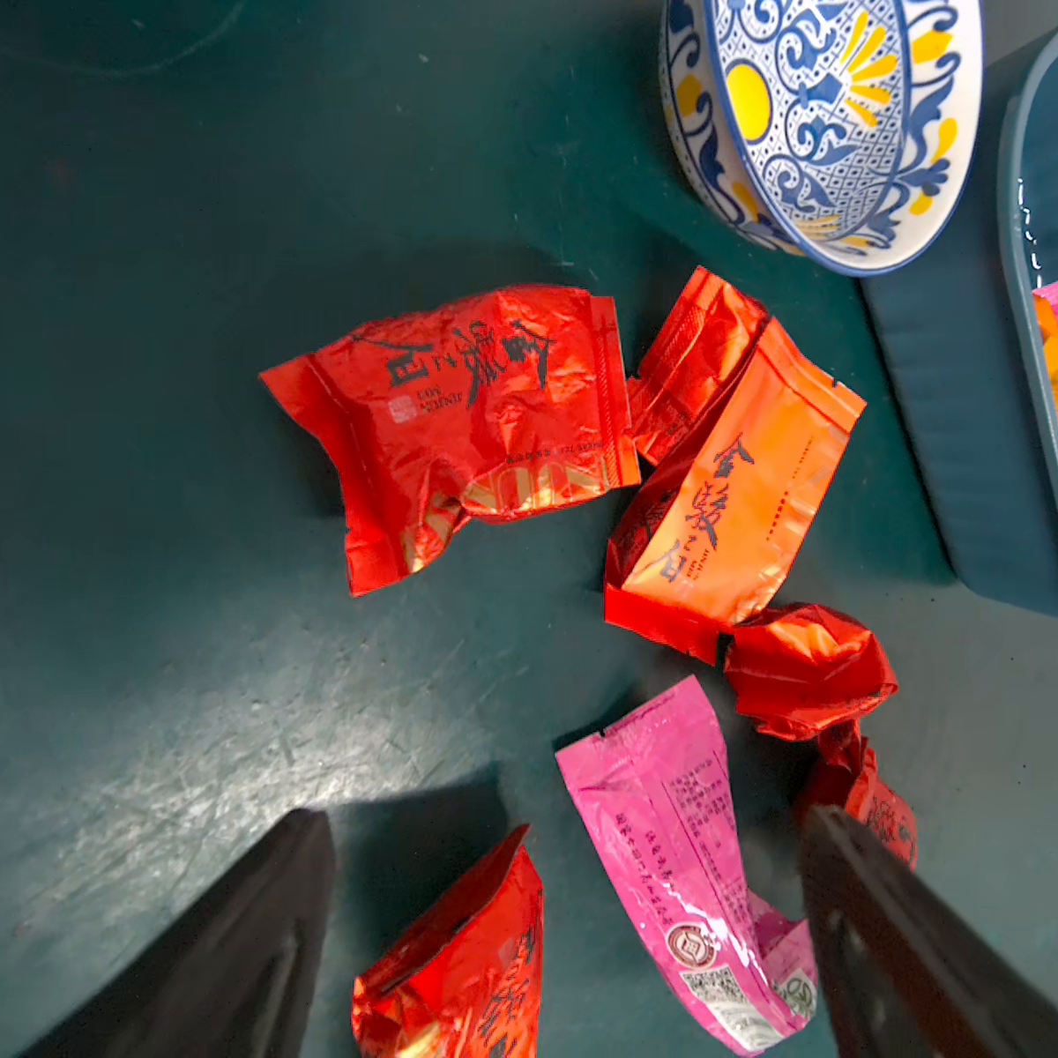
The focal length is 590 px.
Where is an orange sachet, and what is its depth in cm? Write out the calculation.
Location: (704, 545)
Endpoints: (639, 632), (830, 378)
Span in pixels = √((830 − 639)² + (632 − 378)²) = 318 px
True span ≈ 9.9 cm
Distance = focal length × true span / span in pixels = 590 × 9.9 / 318 = 18.4 cm
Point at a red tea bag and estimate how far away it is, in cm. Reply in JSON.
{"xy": [464, 406], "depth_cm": 14.1}
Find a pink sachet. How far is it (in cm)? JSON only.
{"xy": [645, 773], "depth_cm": 19.4}
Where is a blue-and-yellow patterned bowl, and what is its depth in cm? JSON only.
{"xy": [822, 97], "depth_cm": 20.6}
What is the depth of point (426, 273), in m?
0.16
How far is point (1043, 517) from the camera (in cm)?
23.8
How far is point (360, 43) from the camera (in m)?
0.15
